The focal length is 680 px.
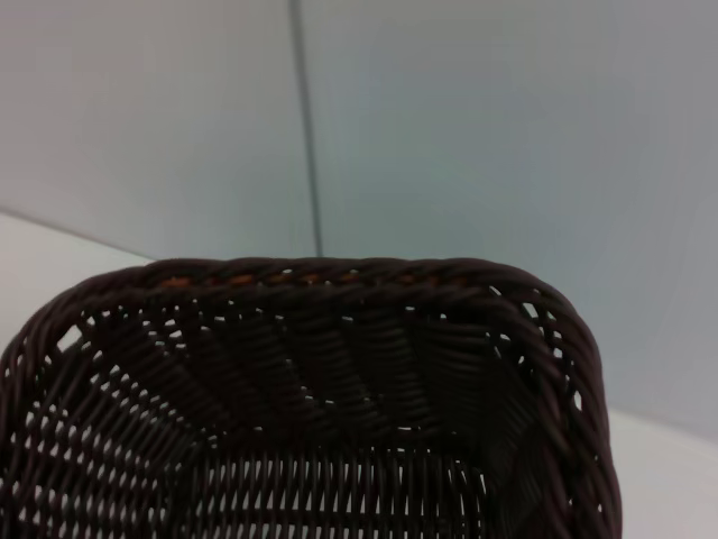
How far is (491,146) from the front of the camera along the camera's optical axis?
1.069ft

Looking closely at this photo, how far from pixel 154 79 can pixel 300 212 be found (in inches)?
4.21

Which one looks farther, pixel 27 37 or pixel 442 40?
pixel 27 37

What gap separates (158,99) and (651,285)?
27.9 cm

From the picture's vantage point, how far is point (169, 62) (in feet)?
1.17

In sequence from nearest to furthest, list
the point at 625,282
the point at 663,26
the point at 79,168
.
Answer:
the point at 663,26 → the point at 625,282 → the point at 79,168

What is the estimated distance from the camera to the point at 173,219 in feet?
1.49

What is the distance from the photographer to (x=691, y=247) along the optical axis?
1.055 feet

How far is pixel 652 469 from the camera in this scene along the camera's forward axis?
39.9 centimetres

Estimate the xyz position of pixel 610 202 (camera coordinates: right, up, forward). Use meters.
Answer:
(0.115, 0.032, 0.323)

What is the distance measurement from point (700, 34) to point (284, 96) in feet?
0.62

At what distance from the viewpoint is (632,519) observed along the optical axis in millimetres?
377

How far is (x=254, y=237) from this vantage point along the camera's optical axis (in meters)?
0.44

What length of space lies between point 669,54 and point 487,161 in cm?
9.2

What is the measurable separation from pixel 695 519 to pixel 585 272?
155mm

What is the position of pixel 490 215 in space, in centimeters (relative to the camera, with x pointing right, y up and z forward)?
(6.5, 2.9, 35.3)

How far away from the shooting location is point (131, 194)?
449mm

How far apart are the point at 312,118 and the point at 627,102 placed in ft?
0.50

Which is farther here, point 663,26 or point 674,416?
point 674,416

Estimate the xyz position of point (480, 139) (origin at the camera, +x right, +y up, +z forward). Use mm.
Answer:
(55, 63, 326)

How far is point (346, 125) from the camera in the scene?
0.35m

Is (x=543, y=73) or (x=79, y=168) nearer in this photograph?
(x=543, y=73)

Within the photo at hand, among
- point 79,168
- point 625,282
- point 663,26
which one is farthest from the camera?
point 79,168
